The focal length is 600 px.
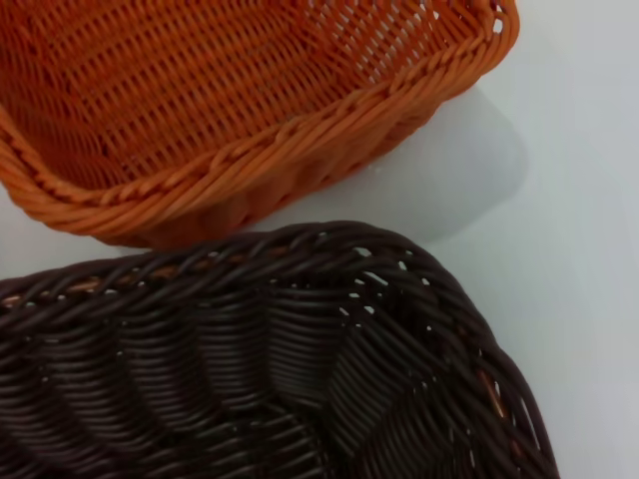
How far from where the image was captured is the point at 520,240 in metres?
0.283

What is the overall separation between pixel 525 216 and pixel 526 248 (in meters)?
0.018

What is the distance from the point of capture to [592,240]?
0.285 meters

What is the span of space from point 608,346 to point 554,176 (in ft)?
0.288

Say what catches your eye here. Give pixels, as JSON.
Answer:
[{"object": "orange basket", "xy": [241, 100]}]

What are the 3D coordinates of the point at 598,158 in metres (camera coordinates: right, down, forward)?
(0.138, -0.042, 0.309)

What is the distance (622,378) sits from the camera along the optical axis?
0.838 feet

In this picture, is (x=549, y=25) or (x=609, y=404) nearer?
(x=609, y=404)

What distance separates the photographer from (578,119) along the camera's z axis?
1.050ft

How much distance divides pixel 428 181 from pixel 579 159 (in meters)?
0.080

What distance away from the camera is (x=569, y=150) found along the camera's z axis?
1.017 ft

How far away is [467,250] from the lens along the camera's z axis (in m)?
0.279

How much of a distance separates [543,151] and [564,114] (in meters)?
0.029

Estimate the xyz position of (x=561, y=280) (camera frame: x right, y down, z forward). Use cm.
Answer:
(10.6, 1.8, 27.4)

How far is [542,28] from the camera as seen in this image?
1.120ft

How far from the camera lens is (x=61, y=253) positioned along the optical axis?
28.1 cm
